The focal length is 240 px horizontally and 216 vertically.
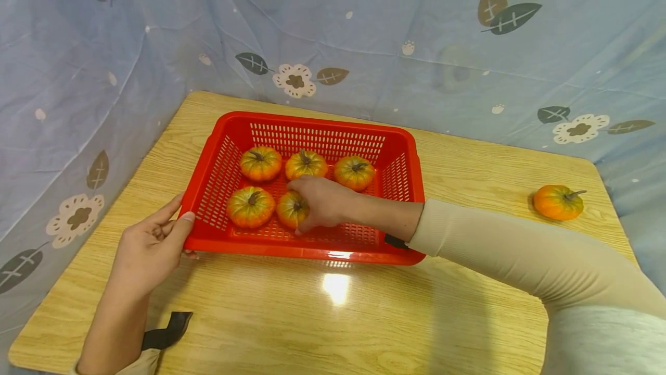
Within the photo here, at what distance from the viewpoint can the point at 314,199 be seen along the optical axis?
1.087 feet

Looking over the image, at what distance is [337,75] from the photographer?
0.493 m

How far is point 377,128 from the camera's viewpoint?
440 millimetres

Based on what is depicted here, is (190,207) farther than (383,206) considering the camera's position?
Yes

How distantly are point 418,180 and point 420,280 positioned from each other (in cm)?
19.4

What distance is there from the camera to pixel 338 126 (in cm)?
44.2

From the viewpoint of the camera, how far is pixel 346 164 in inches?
18.02

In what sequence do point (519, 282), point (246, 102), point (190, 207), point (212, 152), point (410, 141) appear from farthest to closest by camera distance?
point (246, 102) > point (410, 141) > point (212, 152) > point (190, 207) > point (519, 282)

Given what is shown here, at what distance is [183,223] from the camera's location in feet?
1.028

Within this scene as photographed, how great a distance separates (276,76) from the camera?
514mm

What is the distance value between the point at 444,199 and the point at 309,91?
38.6cm

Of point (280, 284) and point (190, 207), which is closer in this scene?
point (190, 207)

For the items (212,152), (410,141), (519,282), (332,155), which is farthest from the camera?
(332,155)

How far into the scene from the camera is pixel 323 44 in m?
0.441

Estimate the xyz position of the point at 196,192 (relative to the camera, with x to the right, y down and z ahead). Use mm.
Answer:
(-195, 7, 349)

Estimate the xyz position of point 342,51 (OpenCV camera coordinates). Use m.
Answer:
(0.019, -0.278, 0.447)

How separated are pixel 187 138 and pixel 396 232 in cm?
48.6

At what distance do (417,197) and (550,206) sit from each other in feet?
1.012

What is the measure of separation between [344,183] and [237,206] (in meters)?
0.188

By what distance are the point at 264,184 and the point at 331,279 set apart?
22.8 centimetres

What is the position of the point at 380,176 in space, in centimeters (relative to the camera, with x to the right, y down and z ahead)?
(9.8, -2.5, 48.9)

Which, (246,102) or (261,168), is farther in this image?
(246,102)

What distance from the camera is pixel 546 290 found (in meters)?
0.216
